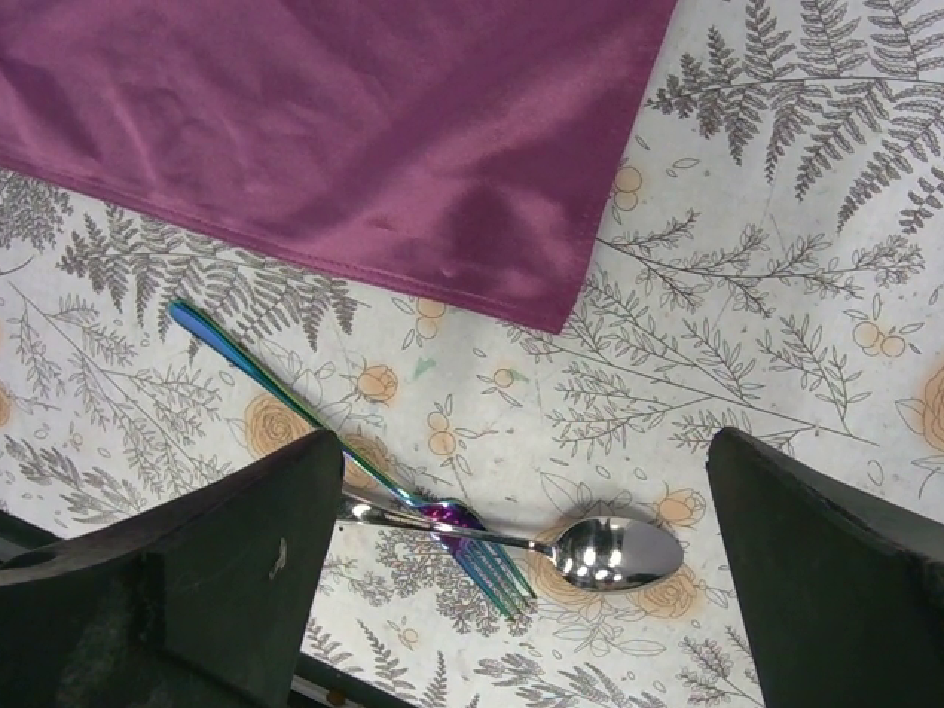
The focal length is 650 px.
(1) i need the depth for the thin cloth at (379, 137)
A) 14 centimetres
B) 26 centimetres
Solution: B) 26 centimetres
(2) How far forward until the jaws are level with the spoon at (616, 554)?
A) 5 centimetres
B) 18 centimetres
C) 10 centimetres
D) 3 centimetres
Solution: D) 3 centimetres
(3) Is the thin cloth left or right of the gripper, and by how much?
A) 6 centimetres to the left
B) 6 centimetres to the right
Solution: A) 6 centimetres to the left
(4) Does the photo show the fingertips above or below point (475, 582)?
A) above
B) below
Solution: A) above
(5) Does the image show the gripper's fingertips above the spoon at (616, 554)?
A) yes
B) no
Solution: A) yes
